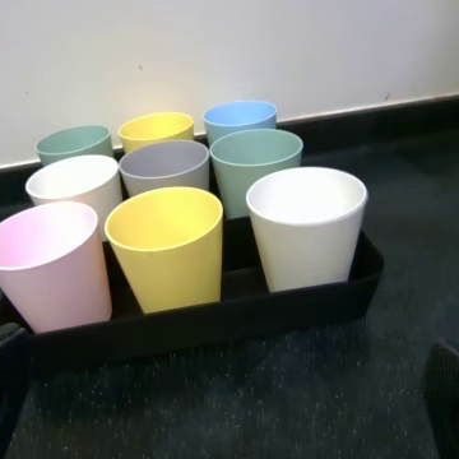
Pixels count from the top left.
Ignore everything else; how wide is the white cup @ (x=306, y=199), in cm?
6.4 centimetres.
Where along the depth axis is the white cup @ (x=306, y=199), counting from the camera, in cm?
28.7 centimetres.
Can I get the width of the yellow cup @ (x=165, y=225), in cm?
6.4 centimetres.
